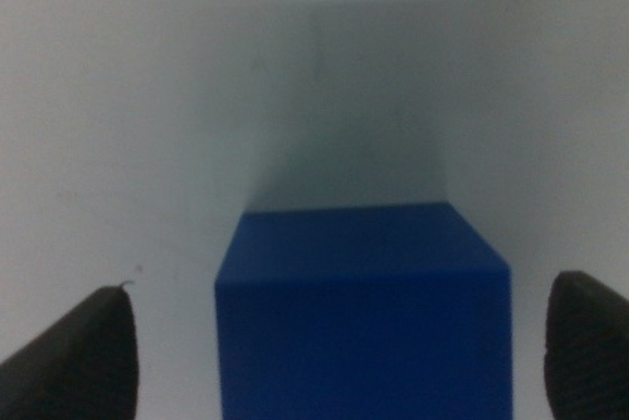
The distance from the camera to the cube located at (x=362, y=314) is 5 inches.
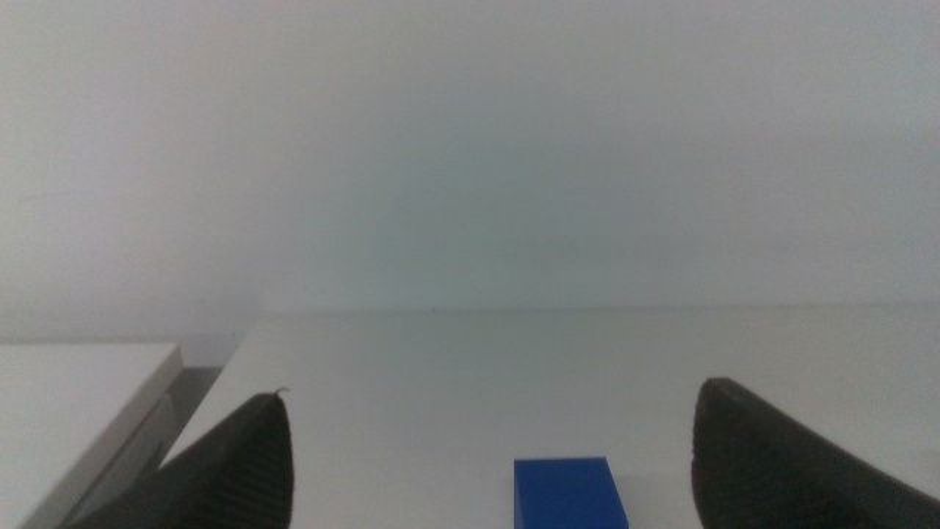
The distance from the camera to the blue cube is 13 inches.
